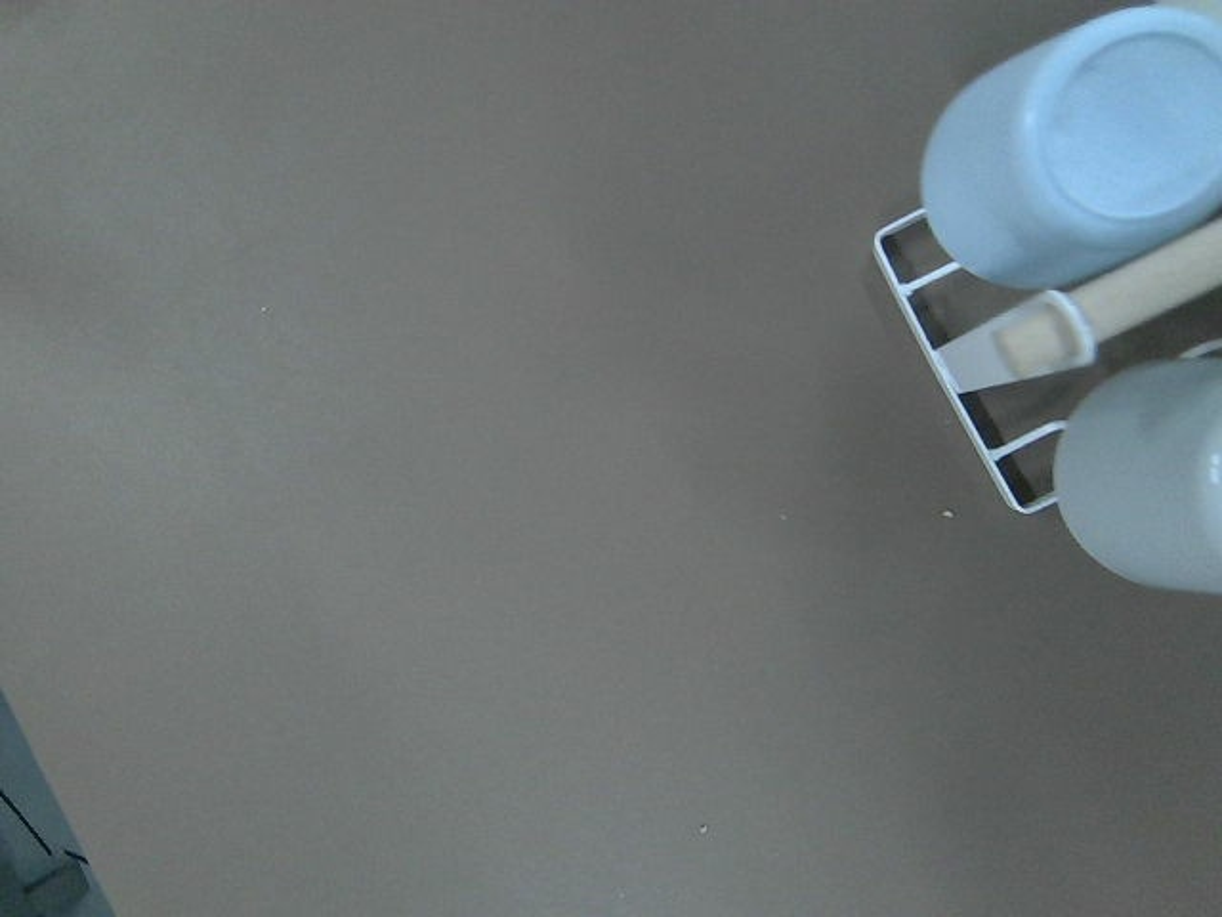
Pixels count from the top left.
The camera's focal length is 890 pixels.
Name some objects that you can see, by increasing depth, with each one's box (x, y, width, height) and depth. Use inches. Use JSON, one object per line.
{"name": "white cup", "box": [920, 6, 302, 282], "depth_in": 8.6}
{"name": "white cup", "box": [1054, 359, 168, 235], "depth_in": 9.7}
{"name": "white wire rack", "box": [873, 210, 192, 304], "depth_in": 14.4}

